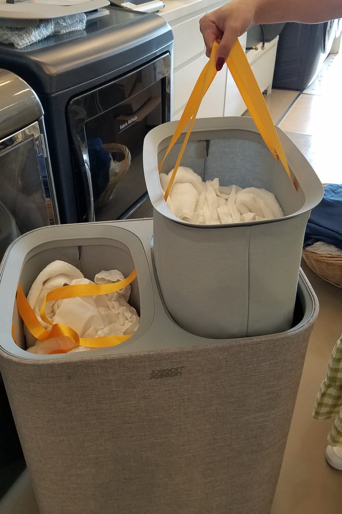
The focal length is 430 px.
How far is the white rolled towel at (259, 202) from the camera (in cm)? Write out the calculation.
Edges: (235, 204), (279, 205)
Actual span ≈ 7.2 cm
Span in the image = √((279 − 235)² + (205 − 204)²) = 44 px
Depth = focal length × actual span ÷ span in the image = 430 × 7.2 ÷ 44 = 70.4 cm
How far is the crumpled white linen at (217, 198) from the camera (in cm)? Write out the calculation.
Edges: (172, 185), (283, 216)
Actual span ≈ 19.2 cm
Span in the image = √((283 − 172)² + (216 − 185)²) = 115 px
Depth = focal length × actual span ÷ span in the image = 430 × 19.2 ÷ 115 = 71.8 cm
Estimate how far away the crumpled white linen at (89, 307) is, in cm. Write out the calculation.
Edges: (24, 325), (138, 325)
Actual span ≈ 20.4 cm
Span in the image = 138 − 24 = 114 px
Depth = focal length × actual span ÷ span in the image = 430 × 20.4 ÷ 114 = 76.9 cm
